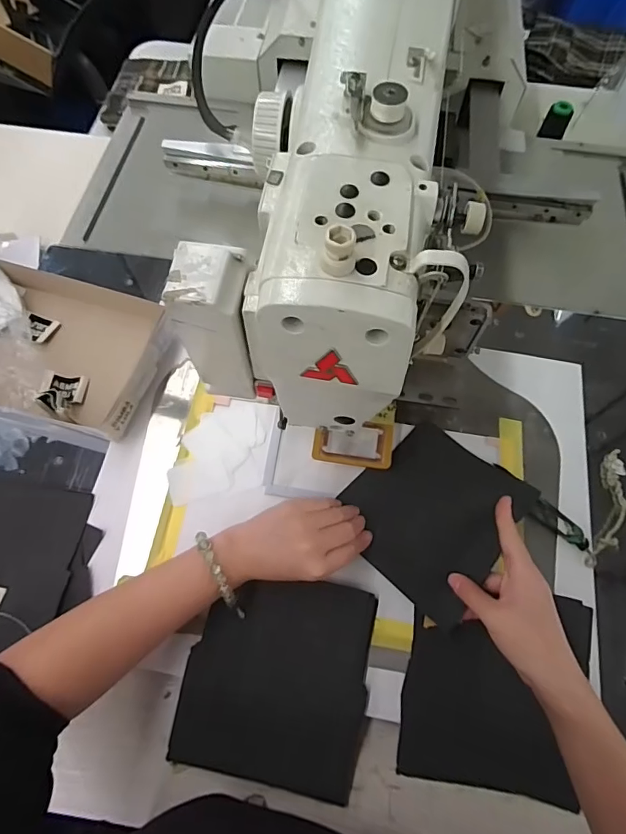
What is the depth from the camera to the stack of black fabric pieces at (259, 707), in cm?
40.7
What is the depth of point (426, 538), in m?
0.436
